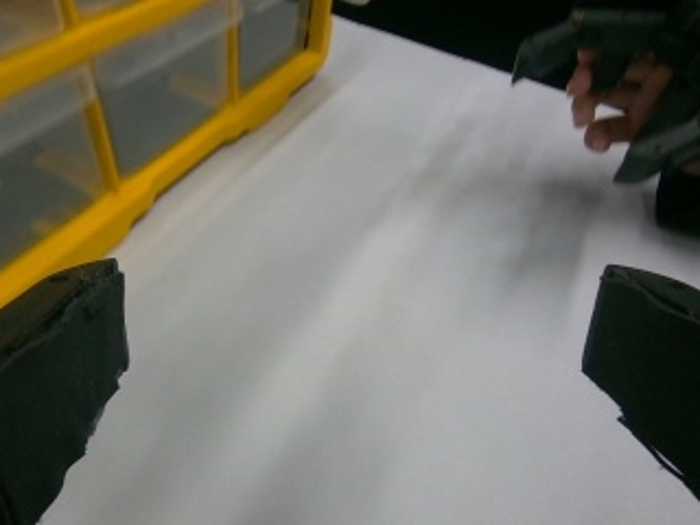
**What's the 3D distance the spot at x=368, y=92 to the spot at x=661, y=305?**
About 15.8 inches, straight-line.

**Give me the range from the camera to the spot at x=427, y=327.**
Around 10.9 inches.

**How far into the scene is the spot at x=368, y=92, counting from the camera?**
About 17.5 inches from the camera.

**Which one is closer to the lens, the spot at x=672, y=101 or the spot at x=445, y=60, in this image?**
The spot at x=672, y=101 is closer.

**How much distance separates the camera from the spot at x=674, y=235?**
The depth is 14.7 inches.

**Please compare the spot at x=661, y=305 and the spot at x=300, y=432 and say which is nearer to the camera.**
That would be the spot at x=661, y=305.

**How far is it from the spot at x=674, y=235 over to the spot at x=427, y=327?**
I get 8.9 inches.

